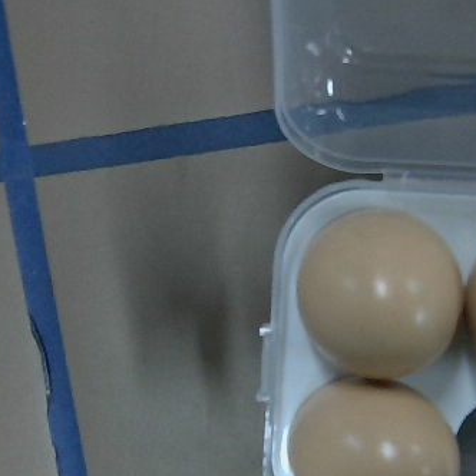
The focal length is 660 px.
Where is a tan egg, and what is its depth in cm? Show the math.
Location: (373, 449)
Endpoints: (289, 453), (460, 466)
Size in pixels = sqrt((460 - 289)**2 + (466 - 453)**2) = 171 px
Actual size ~ 4.4 cm
Distance = focal length * actual size / size in pixels = 660 * 4.4 / 171 = 17.0 cm
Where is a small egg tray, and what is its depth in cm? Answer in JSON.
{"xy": [468, 215], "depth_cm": 17.5}
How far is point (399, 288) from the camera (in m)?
0.154
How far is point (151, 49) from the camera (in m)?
0.205
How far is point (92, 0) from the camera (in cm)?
20.4
